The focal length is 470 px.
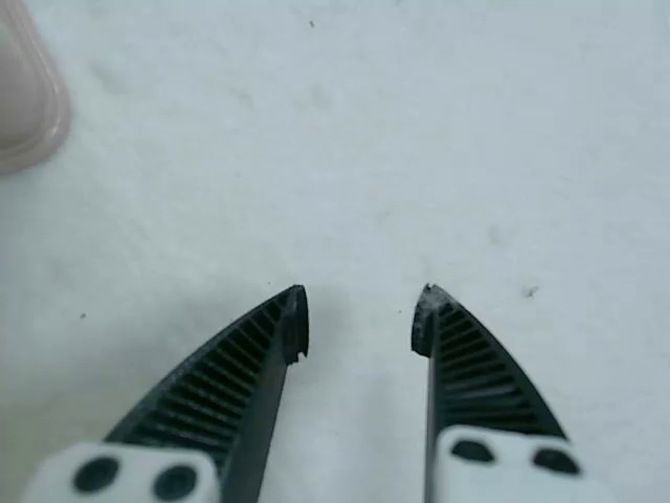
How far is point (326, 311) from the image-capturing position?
17.0 cm

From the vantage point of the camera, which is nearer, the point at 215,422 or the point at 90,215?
the point at 215,422

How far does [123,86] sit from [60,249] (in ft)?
0.206

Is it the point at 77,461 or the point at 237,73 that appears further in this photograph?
the point at 237,73

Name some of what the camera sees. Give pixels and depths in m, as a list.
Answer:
- basket [26, 93]: 0.153 m

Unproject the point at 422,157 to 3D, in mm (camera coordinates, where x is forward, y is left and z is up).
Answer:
(190, -31, 38)

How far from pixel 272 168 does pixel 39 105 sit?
79 mm

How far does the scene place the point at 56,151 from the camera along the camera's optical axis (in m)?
0.162

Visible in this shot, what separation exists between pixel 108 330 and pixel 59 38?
0.108 metres

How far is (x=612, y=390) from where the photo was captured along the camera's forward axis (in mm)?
188

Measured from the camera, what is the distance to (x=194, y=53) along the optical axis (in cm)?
18.1

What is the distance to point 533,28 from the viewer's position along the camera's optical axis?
8.52 inches

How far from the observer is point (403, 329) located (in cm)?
17.6

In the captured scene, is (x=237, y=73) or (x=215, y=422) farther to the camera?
(x=237, y=73)

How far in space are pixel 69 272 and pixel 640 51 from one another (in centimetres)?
26.0

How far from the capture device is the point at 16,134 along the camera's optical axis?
15.3 centimetres

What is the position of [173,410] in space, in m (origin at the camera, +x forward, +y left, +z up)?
(0.090, 0.033, -0.030)

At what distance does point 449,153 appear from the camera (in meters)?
0.193
